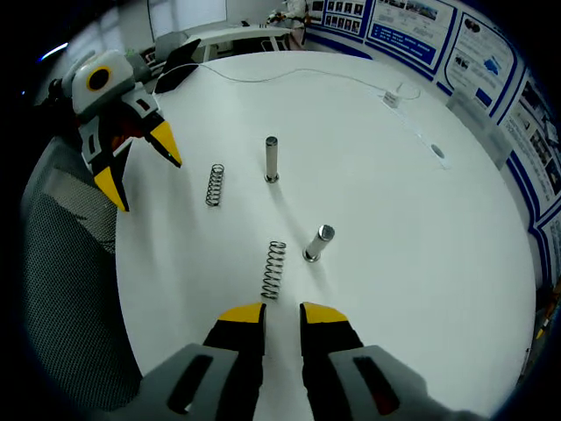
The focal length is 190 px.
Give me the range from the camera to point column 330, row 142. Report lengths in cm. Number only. 24.8
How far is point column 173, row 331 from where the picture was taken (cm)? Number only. 12.8
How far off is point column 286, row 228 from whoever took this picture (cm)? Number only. 18.4
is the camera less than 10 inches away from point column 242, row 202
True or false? True.
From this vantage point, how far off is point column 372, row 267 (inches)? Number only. 6.6
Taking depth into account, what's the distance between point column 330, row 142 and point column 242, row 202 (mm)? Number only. 154
